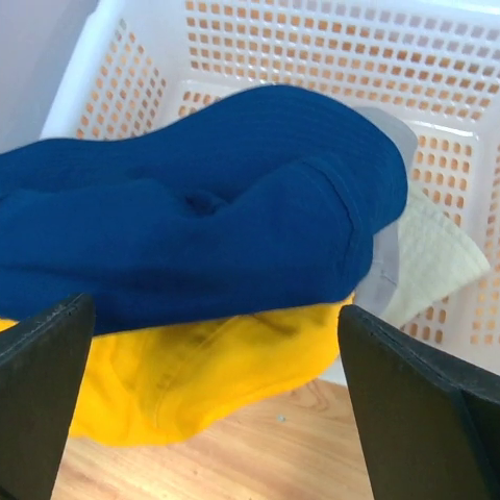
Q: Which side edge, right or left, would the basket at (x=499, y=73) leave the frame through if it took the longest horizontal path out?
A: Left
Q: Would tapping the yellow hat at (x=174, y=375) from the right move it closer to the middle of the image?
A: No
